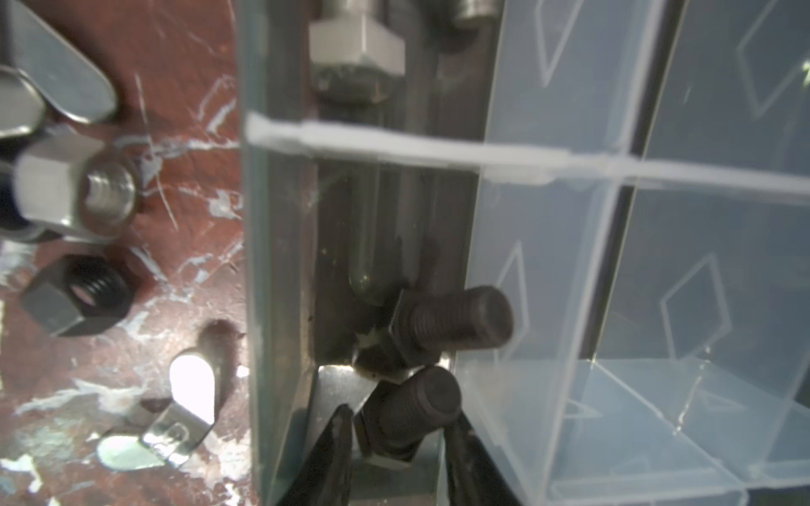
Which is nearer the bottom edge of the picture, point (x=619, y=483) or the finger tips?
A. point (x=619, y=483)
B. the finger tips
A
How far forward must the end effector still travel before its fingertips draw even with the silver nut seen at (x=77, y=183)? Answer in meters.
0.007 meters
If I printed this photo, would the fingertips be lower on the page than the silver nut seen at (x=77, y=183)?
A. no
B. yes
B
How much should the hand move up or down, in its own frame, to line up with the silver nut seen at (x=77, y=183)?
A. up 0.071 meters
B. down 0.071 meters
A
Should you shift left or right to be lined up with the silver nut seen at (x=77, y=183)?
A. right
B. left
B
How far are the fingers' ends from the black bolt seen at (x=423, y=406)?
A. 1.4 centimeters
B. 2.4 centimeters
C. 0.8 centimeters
B
